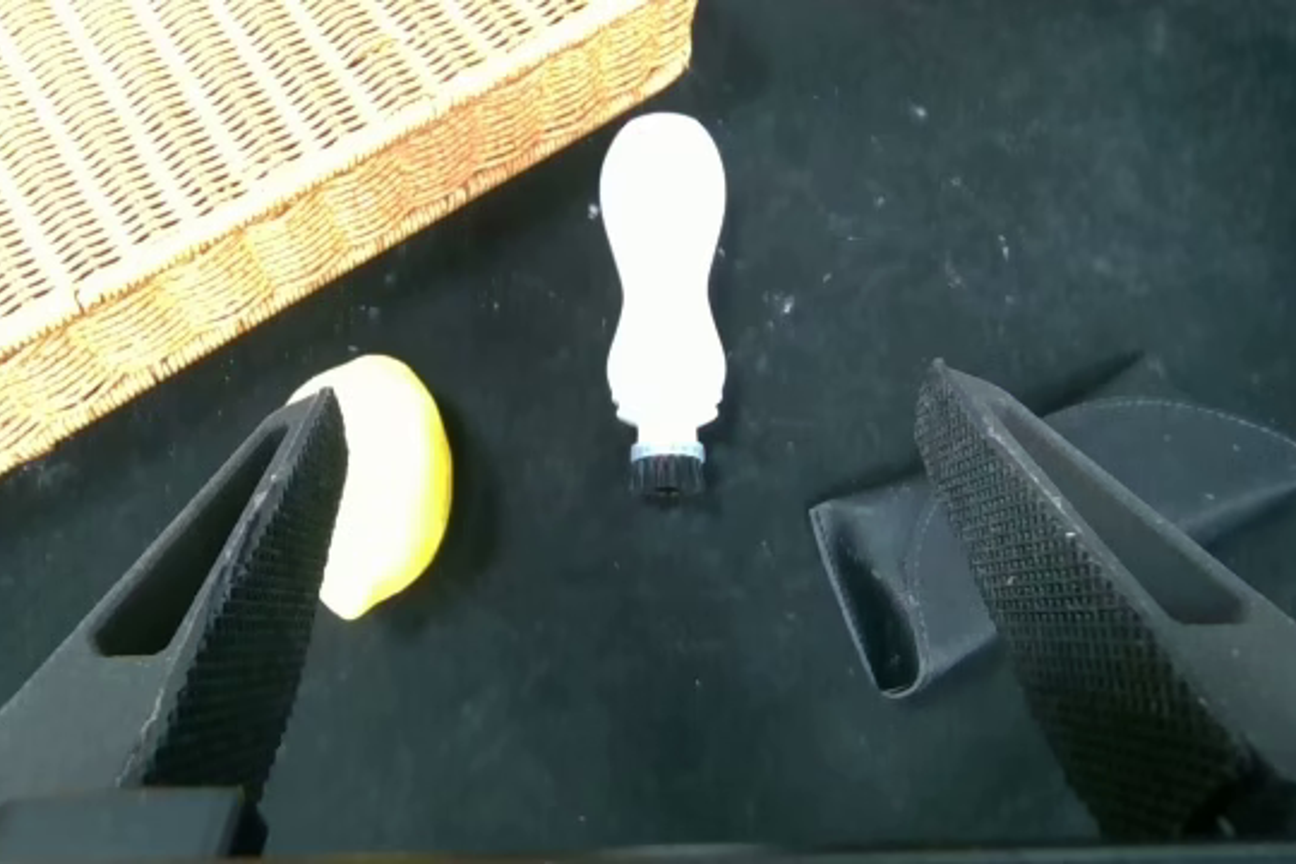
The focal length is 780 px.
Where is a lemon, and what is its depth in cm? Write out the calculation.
Pixel: (394, 507)
Edge pixels: (360, 359), (395, 594)
Span in pixels = sqrt((395 - 360)^2 + (594 - 359)^2) = 238 px
Real span ≈ 8.2 cm
Distance = focal length * real span / span in pixels = 780 * 8.2 / 238 = 26.9 cm
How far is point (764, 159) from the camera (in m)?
0.343
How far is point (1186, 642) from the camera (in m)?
0.073
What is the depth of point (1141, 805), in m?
0.077
